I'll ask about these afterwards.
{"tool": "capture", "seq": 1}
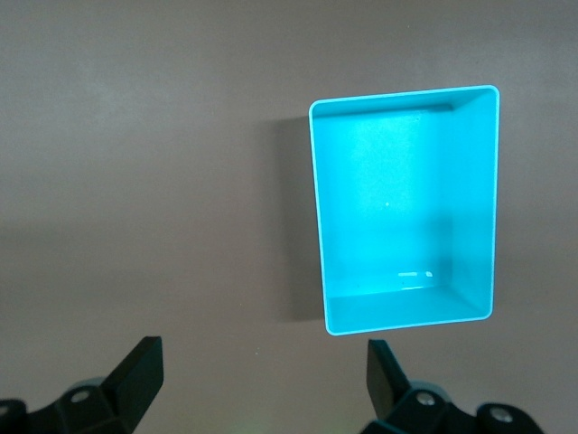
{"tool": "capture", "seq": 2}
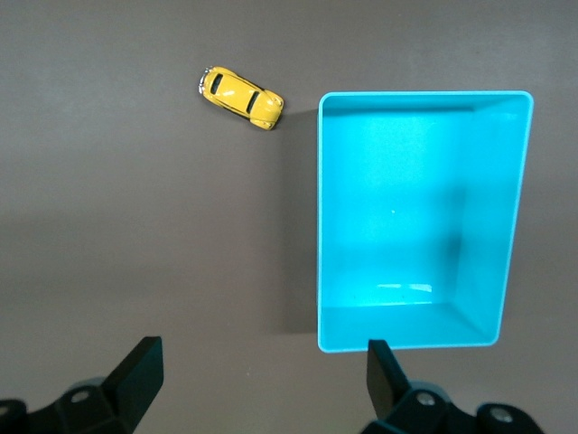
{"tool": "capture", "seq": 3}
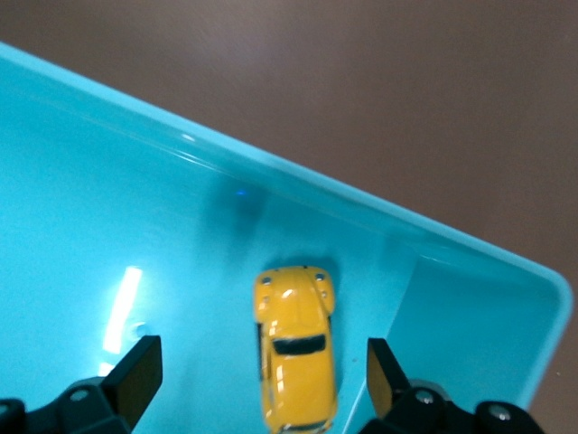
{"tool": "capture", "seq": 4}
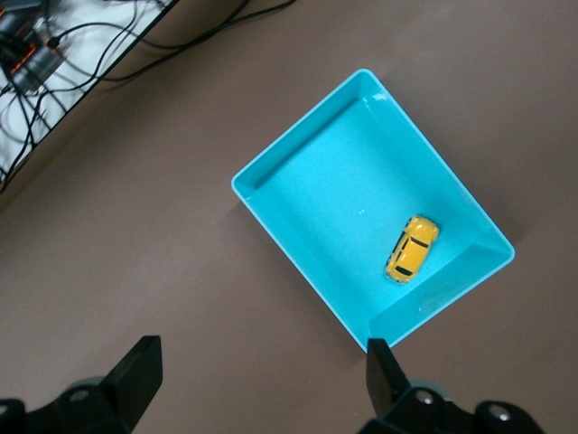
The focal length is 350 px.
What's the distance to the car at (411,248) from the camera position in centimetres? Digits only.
53.0
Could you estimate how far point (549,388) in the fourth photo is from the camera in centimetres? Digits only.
55.6
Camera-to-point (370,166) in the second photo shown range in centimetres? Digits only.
50.0
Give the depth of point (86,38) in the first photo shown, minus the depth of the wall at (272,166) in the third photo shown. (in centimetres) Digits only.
37.1
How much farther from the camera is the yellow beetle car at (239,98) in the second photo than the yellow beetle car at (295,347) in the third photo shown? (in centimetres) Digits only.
23.9
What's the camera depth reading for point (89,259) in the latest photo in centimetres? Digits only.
62.5
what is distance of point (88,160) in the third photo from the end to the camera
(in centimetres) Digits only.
48.1
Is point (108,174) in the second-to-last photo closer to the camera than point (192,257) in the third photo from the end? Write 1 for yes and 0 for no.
1
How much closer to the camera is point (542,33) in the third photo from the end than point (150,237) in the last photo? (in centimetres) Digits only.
14.2
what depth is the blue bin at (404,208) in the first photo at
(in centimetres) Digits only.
56.5
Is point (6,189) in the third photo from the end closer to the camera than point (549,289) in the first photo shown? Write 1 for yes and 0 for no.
1
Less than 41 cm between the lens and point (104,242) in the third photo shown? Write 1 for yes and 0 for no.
1
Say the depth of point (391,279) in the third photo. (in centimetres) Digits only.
23.6
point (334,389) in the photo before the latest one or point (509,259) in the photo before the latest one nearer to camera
point (509,259) in the photo before the latest one
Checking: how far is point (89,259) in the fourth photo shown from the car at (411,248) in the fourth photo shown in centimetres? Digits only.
55.4
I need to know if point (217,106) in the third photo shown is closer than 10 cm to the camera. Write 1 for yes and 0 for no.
0
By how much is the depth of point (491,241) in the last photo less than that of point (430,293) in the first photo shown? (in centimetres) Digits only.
9.1
